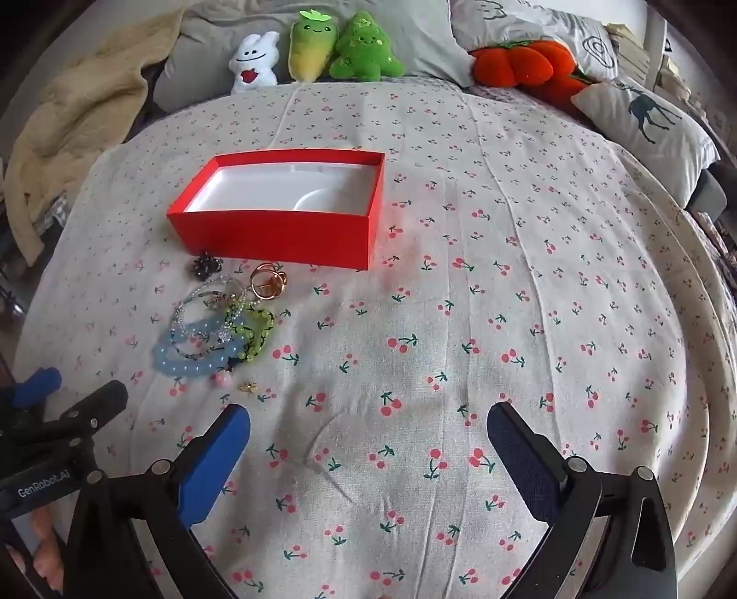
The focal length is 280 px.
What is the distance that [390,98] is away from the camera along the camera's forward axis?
1.111 ft

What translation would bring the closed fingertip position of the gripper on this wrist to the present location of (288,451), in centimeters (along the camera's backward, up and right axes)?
(-1.7, -3.6, -4.8)

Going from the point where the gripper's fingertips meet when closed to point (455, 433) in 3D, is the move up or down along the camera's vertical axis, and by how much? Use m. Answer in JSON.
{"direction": "down", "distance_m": 0.027}

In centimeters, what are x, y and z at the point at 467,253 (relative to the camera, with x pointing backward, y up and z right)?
(-22.5, 5.9, 8.2)

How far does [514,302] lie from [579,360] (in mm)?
72

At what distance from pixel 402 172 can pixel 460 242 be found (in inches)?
4.25

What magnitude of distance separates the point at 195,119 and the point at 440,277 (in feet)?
1.69

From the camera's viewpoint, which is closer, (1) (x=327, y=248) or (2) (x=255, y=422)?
(2) (x=255, y=422)

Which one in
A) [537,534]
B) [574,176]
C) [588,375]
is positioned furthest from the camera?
[574,176]

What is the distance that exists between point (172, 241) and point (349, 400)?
0.24m

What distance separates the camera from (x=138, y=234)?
24.4 cm

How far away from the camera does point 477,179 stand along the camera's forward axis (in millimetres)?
281

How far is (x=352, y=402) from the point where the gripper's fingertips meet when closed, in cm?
4.0

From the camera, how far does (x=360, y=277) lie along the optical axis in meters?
0.21

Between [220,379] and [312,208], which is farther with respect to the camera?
[312,208]

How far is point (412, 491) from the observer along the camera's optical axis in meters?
0.13

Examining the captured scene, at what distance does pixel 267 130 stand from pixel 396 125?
7.49 inches

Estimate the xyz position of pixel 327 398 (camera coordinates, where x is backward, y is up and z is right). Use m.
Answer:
(-0.168, -0.045, -0.026)

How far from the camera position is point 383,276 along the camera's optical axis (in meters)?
0.21

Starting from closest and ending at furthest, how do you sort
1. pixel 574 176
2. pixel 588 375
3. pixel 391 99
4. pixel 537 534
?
pixel 537 534 → pixel 588 375 → pixel 574 176 → pixel 391 99

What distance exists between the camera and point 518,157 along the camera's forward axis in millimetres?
316

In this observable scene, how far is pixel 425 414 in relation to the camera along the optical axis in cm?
15.9

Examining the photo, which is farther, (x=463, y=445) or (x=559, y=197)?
(x=559, y=197)

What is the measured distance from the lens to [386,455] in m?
0.14

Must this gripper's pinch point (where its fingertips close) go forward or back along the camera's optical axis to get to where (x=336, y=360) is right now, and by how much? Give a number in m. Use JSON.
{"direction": "forward", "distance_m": 0.052}

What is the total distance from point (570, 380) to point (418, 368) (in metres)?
0.12

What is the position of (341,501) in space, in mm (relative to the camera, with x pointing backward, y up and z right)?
(-129, -94, -15)
